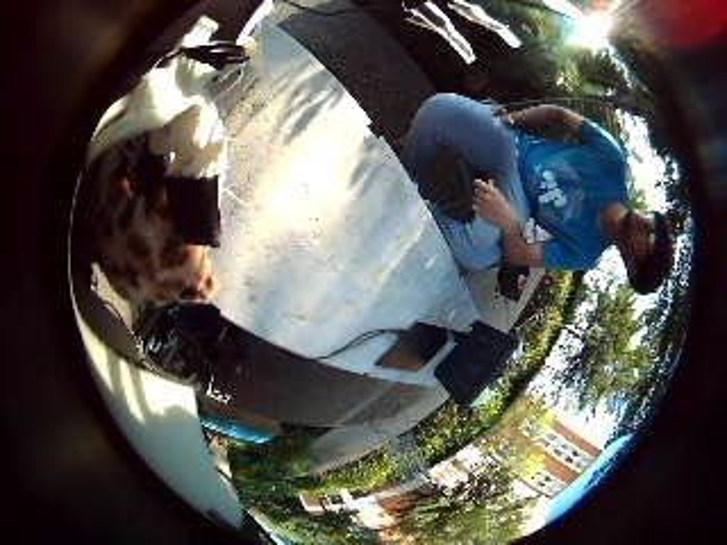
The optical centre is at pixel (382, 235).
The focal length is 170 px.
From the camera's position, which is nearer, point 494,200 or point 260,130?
point 260,130

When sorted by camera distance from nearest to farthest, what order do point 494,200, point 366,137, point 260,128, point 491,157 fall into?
point 260,128 < point 366,137 < point 494,200 < point 491,157

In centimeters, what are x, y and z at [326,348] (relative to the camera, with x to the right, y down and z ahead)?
(-16.4, 30.2, 47.8)

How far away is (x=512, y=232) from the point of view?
0.418 metres

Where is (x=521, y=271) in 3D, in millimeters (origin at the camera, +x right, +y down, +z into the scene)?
(888, 122, 858)

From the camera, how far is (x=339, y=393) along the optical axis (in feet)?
4.274

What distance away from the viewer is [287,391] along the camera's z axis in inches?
41.00

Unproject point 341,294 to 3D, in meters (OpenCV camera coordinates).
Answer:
(-0.097, 0.112, 0.440)

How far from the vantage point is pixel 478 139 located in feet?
1.410

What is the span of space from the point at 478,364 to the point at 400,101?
60.55 inches

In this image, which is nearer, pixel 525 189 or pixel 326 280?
pixel 326 280

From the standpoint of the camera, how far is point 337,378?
4.012 ft

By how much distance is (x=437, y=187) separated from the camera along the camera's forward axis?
3.724 feet

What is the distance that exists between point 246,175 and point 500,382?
4835 millimetres

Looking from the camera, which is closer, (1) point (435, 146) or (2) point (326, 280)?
(2) point (326, 280)

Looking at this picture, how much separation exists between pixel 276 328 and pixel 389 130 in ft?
3.465

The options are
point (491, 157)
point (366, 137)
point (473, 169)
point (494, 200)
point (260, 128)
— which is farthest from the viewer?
point (473, 169)

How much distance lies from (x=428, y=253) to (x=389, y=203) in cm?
21.9

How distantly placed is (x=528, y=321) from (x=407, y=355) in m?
4.077

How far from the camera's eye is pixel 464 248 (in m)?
0.566

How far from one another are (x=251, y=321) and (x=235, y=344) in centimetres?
45.4

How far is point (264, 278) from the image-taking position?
13.37 inches

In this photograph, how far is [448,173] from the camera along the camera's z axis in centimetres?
113.6
